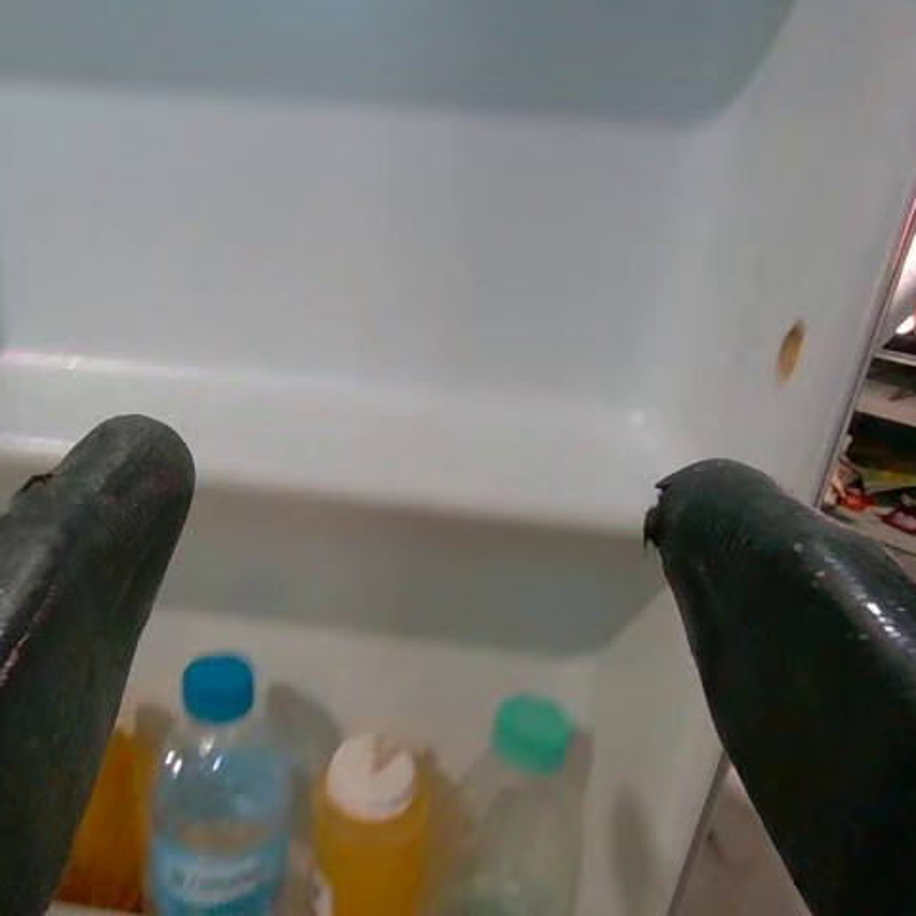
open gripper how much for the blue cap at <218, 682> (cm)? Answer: 2.5 centimetres.
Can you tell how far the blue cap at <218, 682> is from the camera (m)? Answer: 0.273 metres.
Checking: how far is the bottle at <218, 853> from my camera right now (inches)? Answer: 11.0 inches.
